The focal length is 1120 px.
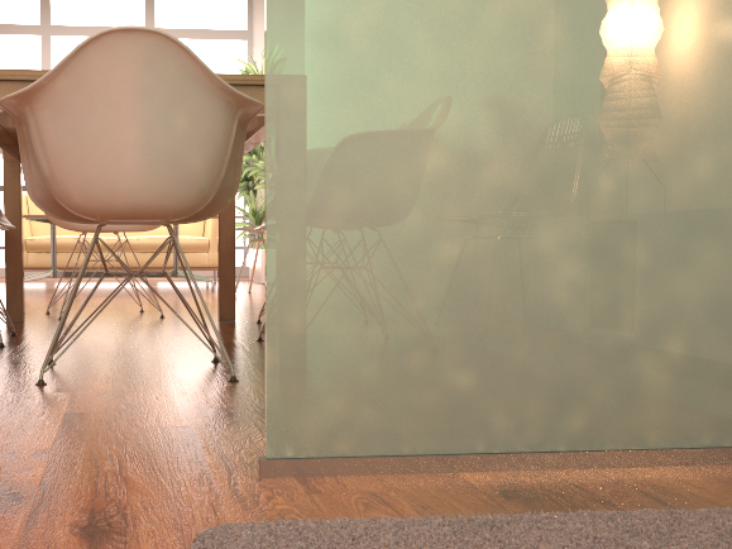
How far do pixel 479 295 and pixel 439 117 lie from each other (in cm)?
27

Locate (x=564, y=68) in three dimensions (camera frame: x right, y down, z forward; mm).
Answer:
(297, -308, 1736)

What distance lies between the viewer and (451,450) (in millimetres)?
1715

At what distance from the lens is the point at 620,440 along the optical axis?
1.77m

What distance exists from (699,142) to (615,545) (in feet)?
2.58

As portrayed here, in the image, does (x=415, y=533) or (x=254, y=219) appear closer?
(x=415, y=533)

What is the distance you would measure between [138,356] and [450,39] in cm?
203

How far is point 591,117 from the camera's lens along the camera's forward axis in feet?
5.73

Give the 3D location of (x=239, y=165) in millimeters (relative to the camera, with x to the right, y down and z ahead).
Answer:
(-363, -312, 3202)

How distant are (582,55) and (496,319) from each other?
0.42m

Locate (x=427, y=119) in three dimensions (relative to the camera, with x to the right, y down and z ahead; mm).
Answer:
(91, -229, 1693)

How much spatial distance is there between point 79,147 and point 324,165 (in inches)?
49.4

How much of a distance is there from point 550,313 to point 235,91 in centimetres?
132

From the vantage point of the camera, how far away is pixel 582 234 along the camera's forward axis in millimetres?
1749

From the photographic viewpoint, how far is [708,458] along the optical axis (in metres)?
1.80

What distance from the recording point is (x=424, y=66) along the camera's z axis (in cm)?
169

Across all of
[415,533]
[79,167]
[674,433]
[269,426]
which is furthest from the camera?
[79,167]

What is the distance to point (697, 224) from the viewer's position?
1790mm

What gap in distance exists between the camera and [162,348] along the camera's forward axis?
3700mm

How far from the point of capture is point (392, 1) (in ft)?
5.50

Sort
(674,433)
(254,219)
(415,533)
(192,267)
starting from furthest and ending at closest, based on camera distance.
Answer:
(254,219) → (192,267) → (674,433) → (415,533)

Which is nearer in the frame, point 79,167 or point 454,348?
point 454,348

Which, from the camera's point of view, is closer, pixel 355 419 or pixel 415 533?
pixel 415 533
